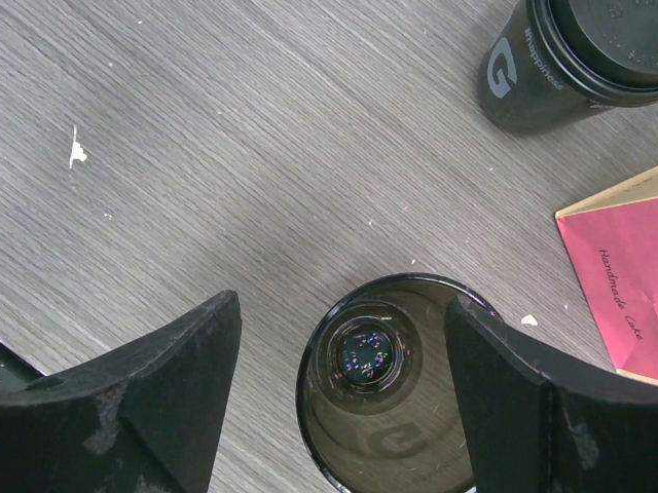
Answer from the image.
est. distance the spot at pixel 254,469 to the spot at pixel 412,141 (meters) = 0.211
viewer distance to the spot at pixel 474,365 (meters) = 0.113
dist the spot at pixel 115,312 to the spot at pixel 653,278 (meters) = 0.282
